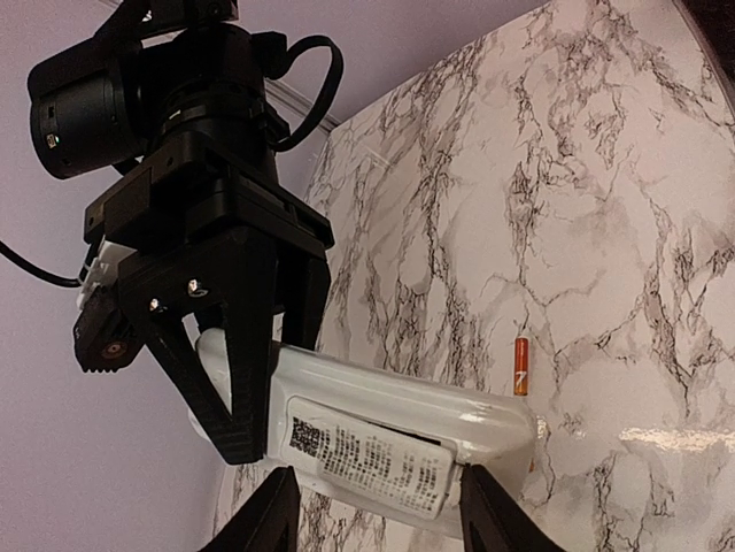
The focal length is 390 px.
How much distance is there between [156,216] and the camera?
0.11 metres

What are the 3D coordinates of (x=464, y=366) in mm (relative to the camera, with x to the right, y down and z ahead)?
(77, 70, 319)

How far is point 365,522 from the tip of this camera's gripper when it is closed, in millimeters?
291

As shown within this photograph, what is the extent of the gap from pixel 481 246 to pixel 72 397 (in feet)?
2.13

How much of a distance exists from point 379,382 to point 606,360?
19.5cm

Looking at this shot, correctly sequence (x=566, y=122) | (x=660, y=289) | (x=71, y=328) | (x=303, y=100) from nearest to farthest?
1. (x=660, y=289)
2. (x=566, y=122)
3. (x=71, y=328)
4. (x=303, y=100)

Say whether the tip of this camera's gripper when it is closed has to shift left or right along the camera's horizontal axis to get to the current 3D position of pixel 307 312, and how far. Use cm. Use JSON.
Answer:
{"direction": "left", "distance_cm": 2.8}

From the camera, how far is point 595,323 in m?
0.24

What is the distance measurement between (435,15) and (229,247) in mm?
618

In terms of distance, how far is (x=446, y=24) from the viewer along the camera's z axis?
541mm

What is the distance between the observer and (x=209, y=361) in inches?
5.26

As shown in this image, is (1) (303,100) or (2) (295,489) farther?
(1) (303,100)

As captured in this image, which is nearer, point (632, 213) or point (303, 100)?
point (632, 213)

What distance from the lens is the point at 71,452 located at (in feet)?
1.52

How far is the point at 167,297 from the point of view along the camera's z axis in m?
0.12

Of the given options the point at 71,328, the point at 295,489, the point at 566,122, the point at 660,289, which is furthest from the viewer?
the point at 71,328

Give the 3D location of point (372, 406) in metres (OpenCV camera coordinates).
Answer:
(-0.001, 0.036, 0.109)

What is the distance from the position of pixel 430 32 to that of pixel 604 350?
586mm

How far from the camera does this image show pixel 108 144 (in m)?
0.15

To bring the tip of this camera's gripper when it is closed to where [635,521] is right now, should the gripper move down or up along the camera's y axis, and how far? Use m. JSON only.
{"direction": "down", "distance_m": 0.089}

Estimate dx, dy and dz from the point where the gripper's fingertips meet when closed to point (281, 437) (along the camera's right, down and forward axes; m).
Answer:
(-0.032, -0.002, 0.027)

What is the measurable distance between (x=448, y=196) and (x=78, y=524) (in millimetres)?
780

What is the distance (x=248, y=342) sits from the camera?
0.12 meters

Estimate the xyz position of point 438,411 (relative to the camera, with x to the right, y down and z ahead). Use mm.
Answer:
(18, 35, 103)

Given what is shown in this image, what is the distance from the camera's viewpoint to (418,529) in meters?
0.28
